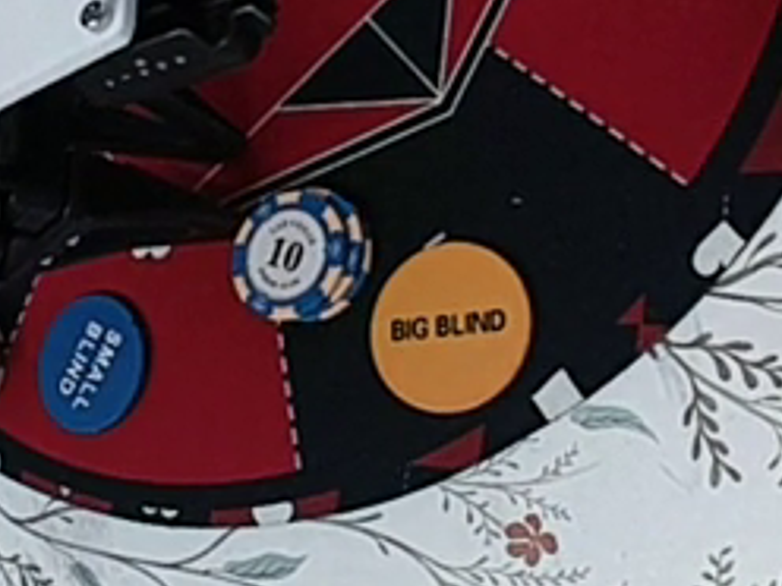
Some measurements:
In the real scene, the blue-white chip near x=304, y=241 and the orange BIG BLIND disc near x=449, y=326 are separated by 53 millimetres, point to point.
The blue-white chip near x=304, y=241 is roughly 43 millimetres across.
